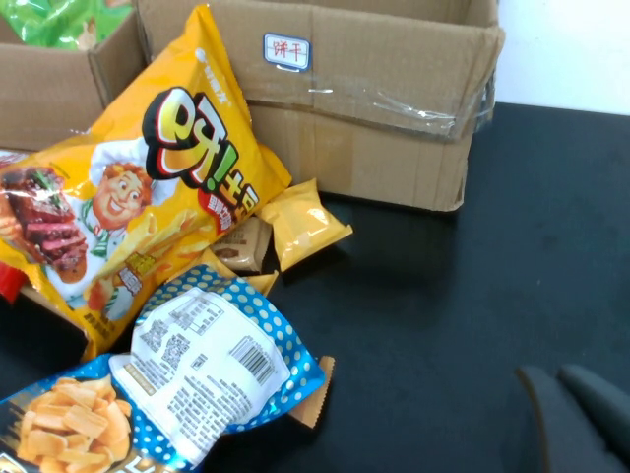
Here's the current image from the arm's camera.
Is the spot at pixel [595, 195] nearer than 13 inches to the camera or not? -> no
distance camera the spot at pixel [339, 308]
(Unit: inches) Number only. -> 19.4
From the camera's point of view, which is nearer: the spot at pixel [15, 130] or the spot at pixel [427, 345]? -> spot at pixel [427, 345]
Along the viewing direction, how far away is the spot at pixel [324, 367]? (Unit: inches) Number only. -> 17.7
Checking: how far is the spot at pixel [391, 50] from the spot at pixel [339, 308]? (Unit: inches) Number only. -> 8.1
